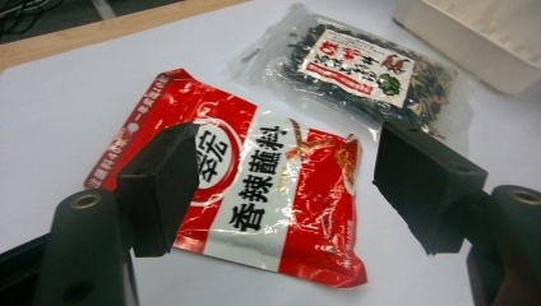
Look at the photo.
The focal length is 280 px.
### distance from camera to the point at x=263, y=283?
8.0in.

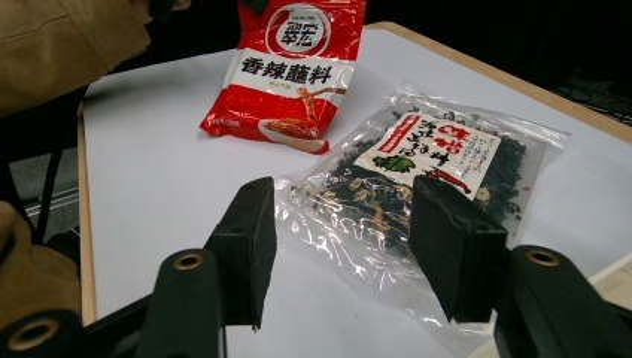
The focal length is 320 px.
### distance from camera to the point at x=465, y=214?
3.0in.

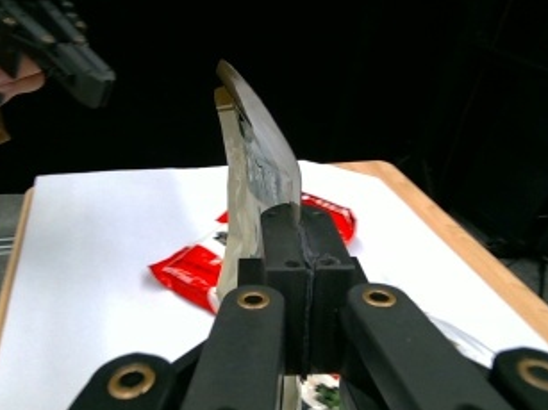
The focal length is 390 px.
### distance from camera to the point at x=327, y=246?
3.6in.

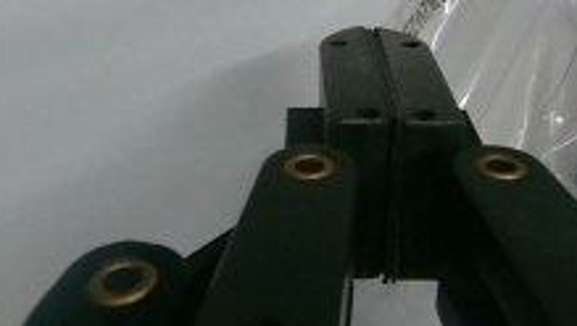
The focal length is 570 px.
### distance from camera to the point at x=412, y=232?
3.3in.

